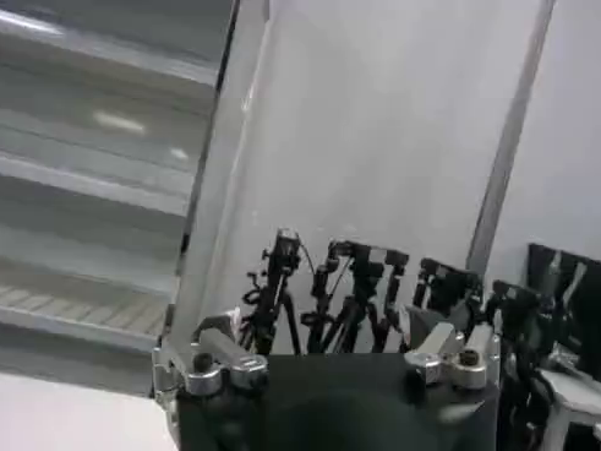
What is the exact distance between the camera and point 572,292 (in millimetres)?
1393

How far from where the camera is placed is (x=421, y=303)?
4.691ft

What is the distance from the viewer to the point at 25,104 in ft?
4.552

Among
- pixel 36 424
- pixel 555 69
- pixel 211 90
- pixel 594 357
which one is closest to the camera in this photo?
pixel 36 424

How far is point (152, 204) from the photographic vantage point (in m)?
1.052

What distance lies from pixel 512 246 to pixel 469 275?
69.3cm

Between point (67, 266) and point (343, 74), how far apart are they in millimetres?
1229

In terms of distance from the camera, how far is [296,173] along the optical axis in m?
1.606

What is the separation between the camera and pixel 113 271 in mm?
1424

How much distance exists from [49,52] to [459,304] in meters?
1.411

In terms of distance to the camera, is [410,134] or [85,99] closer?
[85,99]

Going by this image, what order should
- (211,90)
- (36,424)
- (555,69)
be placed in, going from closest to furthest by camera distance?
1. (36,424)
2. (211,90)
3. (555,69)

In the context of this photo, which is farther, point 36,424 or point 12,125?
point 12,125

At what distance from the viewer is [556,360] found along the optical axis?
1.350m

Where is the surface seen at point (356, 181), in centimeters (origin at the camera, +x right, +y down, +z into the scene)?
(22.9, -17.5, 164.1)

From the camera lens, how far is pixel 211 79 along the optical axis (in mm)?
1084

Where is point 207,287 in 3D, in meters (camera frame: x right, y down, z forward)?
(-0.347, 0.231, 1.524)

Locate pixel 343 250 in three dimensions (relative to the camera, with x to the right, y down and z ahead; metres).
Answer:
(0.128, 0.074, 1.200)

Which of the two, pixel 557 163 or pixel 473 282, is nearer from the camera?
pixel 473 282

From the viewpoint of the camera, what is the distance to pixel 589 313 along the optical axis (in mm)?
1309

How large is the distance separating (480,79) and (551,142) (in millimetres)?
412

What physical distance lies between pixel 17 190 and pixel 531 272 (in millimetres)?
2000

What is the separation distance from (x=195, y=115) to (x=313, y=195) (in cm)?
53.2
